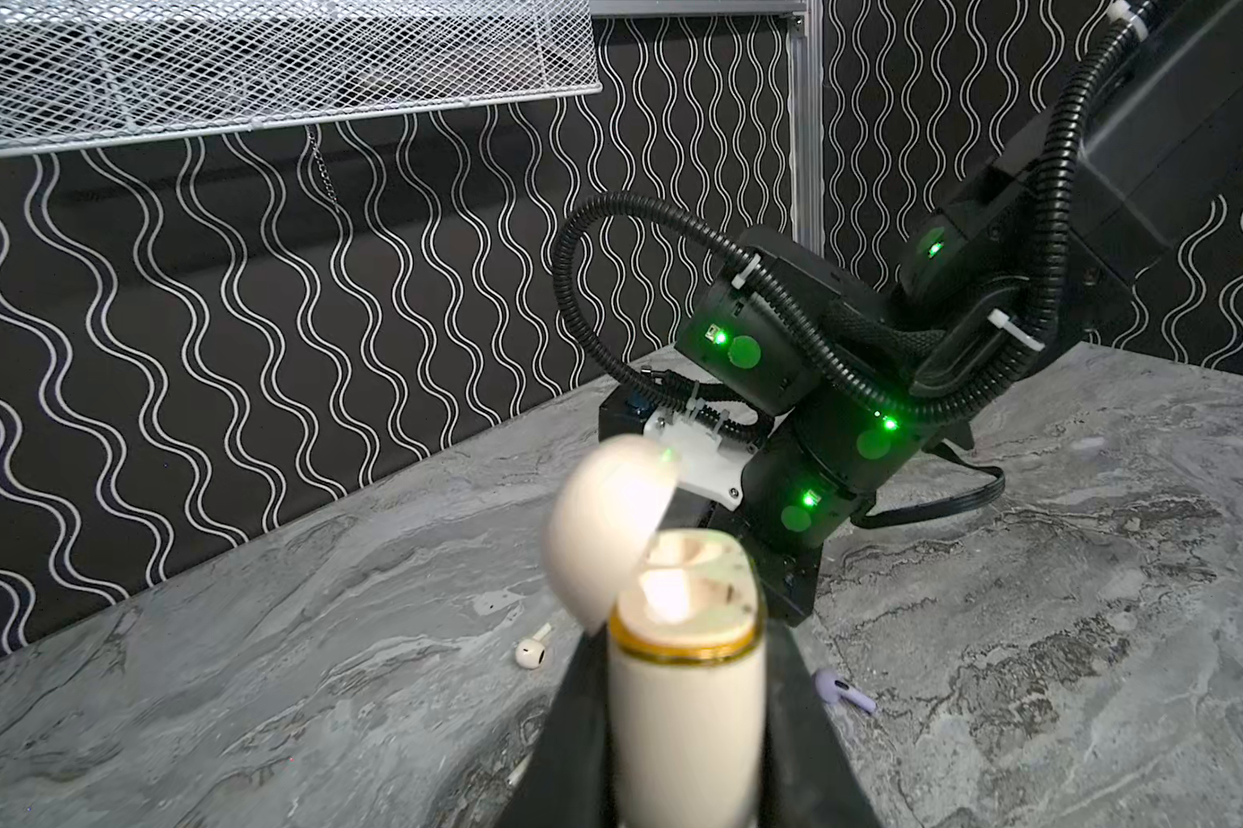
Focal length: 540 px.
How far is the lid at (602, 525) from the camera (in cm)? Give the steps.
Physical size: about 1.4 cm
Endpoints: (554, 501), (646, 548)
Apparent size = sqrt((646 - 554)^2 + (548 - 501)^2) = 103 px
Depth = focal length * physical size / apparent size = 540 * 1.4 / 103 = 7.3 cm
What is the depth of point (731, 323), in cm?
24.1
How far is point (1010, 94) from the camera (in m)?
0.653
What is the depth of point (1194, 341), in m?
0.598
